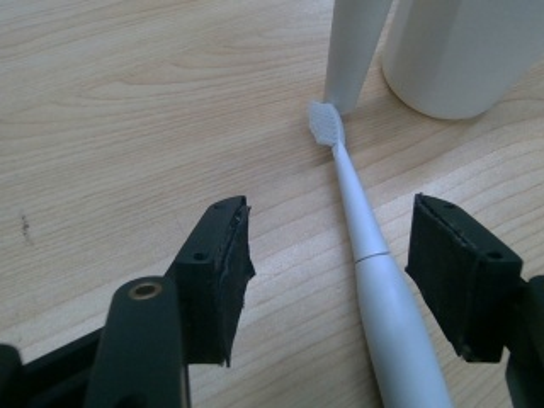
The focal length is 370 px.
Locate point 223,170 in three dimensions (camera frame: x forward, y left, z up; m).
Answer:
(0.187, 0.024, 0.017)

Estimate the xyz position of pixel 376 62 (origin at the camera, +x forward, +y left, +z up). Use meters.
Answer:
(0.213, -0.061, 0.083)

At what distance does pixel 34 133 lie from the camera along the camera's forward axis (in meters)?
0.20

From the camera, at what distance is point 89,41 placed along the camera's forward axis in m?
0.22

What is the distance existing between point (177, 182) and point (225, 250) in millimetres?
113

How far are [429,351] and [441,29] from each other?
0.431 feet

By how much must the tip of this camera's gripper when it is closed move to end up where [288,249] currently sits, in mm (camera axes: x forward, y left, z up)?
(59, 8, -13)

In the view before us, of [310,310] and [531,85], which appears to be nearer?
[310,310]

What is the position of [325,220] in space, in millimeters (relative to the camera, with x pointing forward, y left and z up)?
(177, -26, -8)

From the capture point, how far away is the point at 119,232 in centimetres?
17.5

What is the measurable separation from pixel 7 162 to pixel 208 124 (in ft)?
0.33

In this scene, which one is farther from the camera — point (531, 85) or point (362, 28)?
point (531, 85)

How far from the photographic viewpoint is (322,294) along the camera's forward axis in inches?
6.47

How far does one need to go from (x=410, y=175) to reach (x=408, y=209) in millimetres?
19

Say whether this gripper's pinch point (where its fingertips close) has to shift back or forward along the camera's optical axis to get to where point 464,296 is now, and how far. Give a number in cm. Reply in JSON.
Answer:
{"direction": "back", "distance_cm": 4.1}

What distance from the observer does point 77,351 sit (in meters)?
0.06

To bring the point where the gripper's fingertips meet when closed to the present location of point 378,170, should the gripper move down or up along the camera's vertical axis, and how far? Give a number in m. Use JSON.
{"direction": "up", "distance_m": 0.025}

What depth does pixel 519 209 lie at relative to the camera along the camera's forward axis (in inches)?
7.05

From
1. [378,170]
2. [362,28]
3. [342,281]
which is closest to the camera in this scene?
[362,28]

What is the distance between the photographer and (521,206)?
0.590ft

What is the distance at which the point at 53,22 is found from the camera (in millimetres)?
223

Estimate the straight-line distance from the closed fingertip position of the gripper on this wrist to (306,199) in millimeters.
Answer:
69

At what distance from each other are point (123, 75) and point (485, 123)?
0.666ft

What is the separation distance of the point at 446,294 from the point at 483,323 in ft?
0.03

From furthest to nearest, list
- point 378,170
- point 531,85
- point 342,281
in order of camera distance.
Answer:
point 531,85 > point 378,170 > point 342,281

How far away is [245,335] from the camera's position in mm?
158

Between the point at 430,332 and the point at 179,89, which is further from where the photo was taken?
the point at 179,89
